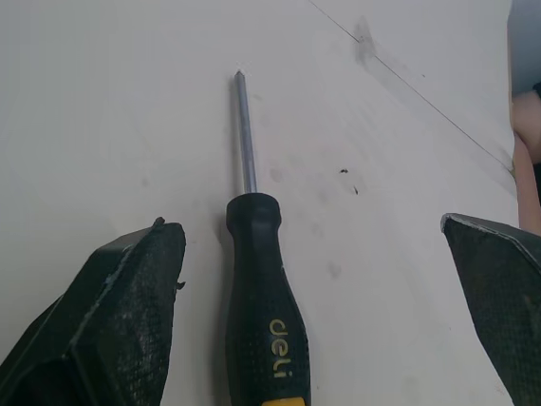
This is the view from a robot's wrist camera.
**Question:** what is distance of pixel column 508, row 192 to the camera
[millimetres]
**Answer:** 272

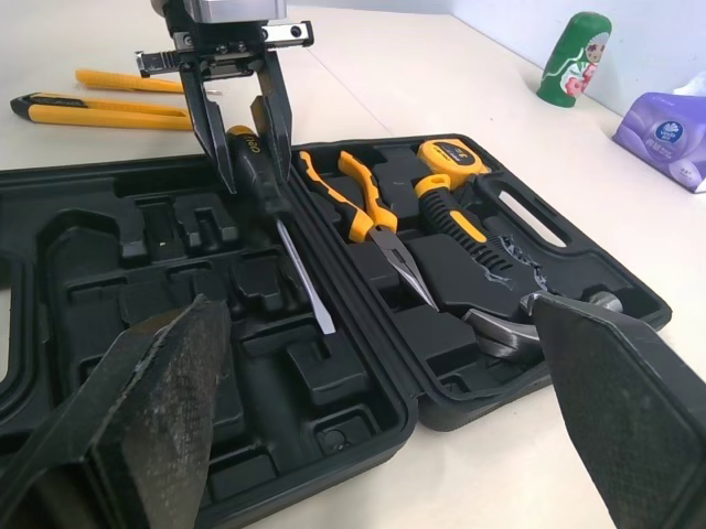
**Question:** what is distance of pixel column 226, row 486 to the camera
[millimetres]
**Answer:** 166

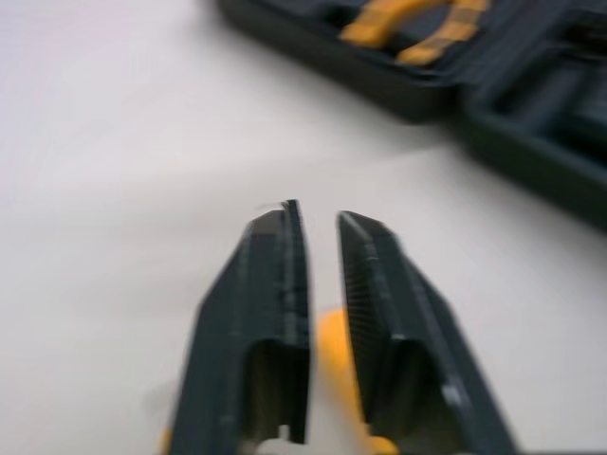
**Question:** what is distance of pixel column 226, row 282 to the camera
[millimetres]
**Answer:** 66

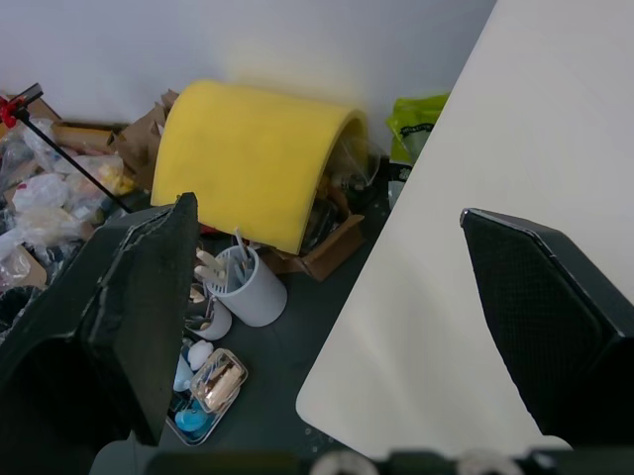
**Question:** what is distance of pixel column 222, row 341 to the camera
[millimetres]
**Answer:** 855

